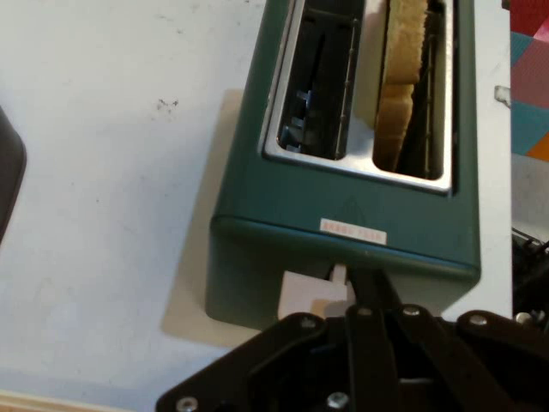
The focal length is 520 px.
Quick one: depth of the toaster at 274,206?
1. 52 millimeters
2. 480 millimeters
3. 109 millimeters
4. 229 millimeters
4
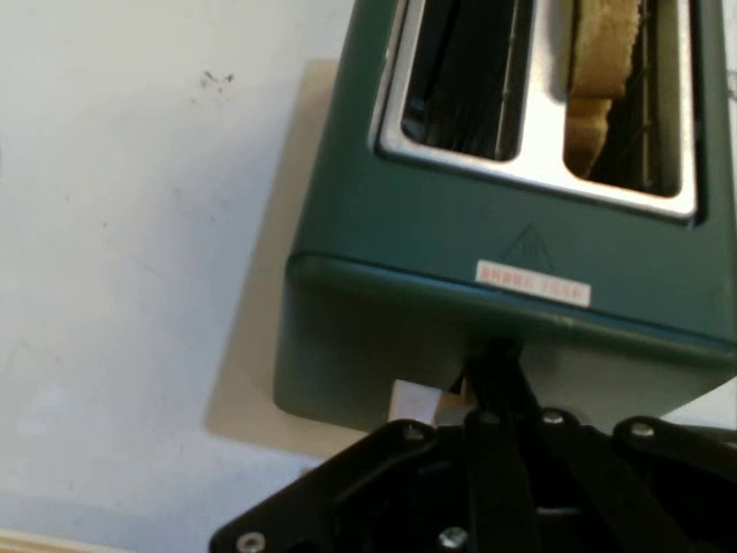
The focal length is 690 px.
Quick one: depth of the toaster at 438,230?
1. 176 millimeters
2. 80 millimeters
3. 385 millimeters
1
